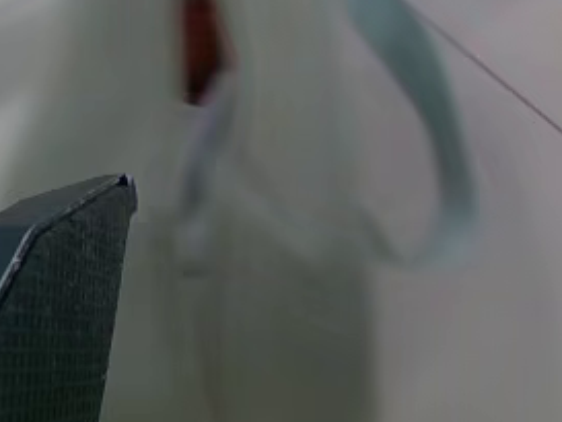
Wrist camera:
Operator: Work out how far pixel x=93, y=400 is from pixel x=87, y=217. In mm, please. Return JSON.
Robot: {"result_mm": 19}
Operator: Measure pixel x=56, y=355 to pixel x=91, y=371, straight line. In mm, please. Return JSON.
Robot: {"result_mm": 9}
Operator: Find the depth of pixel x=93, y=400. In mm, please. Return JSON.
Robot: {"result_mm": 88}
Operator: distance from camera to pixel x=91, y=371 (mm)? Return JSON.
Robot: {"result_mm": 87}
